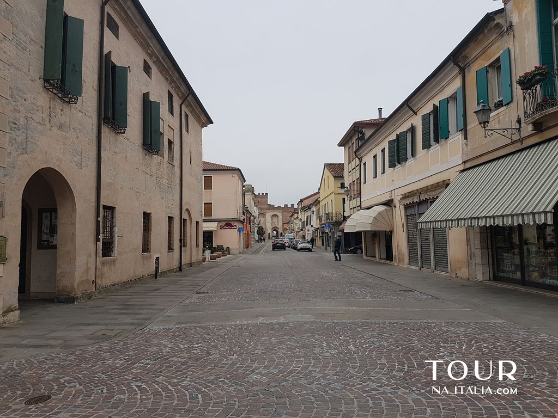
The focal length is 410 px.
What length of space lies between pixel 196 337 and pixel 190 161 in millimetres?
17338

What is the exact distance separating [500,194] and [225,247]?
33.8 metres

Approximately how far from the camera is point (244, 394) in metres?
4.14

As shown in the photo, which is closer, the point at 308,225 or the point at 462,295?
the point at 462,295

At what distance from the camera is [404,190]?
65.5ft

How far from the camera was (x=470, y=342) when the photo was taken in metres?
6.01

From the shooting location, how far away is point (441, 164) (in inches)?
622

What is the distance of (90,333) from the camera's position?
6.98 meters

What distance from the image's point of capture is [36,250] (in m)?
11.0

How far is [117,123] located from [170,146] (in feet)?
22.4

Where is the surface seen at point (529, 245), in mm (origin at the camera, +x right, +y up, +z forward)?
(6848, -1004, 11125)

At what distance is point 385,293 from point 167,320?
20.7 ft

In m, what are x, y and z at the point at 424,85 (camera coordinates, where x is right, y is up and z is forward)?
(5.87, 4.99, 16.47)

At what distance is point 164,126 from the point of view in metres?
17.9

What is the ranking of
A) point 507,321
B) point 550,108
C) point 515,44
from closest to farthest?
point 507,321
point 550,108
point 515,44

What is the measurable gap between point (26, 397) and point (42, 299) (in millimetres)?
7525

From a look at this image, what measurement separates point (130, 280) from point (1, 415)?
10246 mm

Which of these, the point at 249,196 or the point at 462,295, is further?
the point at 249,196

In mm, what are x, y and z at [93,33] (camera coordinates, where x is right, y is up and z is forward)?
(-5089, 4820, 11180)

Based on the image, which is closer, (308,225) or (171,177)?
(171,177)

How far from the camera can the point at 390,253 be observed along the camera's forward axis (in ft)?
84.2

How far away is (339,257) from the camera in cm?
2681

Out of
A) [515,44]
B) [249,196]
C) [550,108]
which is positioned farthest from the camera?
[249,196]
